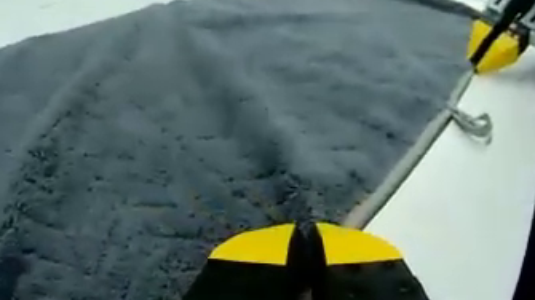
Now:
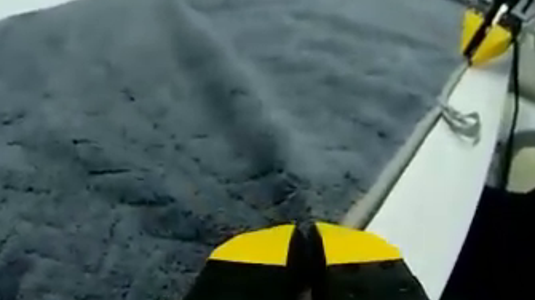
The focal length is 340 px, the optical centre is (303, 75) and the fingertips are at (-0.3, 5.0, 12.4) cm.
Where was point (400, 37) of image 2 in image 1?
[410, 48]
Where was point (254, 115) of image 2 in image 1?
[260, 121]
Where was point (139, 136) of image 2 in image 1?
[146, 141]
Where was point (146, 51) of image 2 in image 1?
[157, 65]
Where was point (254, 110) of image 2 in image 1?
[261, 116]
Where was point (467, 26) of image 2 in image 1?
[475, 35]
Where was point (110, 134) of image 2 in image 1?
[118, 140]
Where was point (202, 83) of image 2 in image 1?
[210, 92]
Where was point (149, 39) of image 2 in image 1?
[161, 54]
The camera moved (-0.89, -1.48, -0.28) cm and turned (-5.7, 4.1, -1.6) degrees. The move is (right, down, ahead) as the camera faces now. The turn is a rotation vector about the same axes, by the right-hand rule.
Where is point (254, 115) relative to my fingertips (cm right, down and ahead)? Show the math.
In image 1: (260, 121)
Lens distortion: small
Without the rotation = (260, 121) rotated by (5.7, -4.1, 1.6) degrees = (235, 86)
Shift in y = 86 − 115 = -29 px
Pixels from centre = 86 − 75 = 11 px
Depth = (focal length × move down − pixels from centre × move ahead) / shift = (340 × (-1.48) − 11 × (-0.28)) / (-29) = (-503.2 − (-3.08)) / (-29) = -500.12 / (-29) = 17.2 cm
Right of the camera = (x − centre x) × depth / focal length = (254 − 303) × 17.2 / 340 = -2.5 cm
Down from the camera = (y − centre y) × depth / focal length = (115 − 75) × 17.2 / 340 = 2.0 cm
From the fingertips = (right, down, depth) − fingertips = (-2.5, 2.0, 17.2) − (-0.3, 5.0, 12.4) = (-2.2, -3.0, 4.8) cm
Between the fingers? no
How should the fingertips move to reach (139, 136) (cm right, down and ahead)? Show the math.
In image 1: (146, 141)
Lens distortion: noticeable, but triangulation still works here
Without the rotation = (146, 141) rotated by (5.7, -4.1, 1.6) degrees = (116, 103)
Shift in y = 103 − 136 = -33 px
Pixels from centre = 103 − 75 = 28 px
Depth = (focal length × move down − pixels from centre × move ahead) / shift = (340 × (-1.48) − 28 × (-0.28)) / (-33) = (-503.2 − (-7.84)) / (-33) = -495.36 / (-33) = 15.0 cm
Right of the camera ≈ -8.0 cm
Down from the camera ≈ 3.0 cm
From the fingertips = (right, down, depth) − fingertips = (-8.0, 3.0, 15.0) − (-0.3, 5.0, 12.4) = (-7.7, -2.0, 2.6) cm
Between the fingers? no
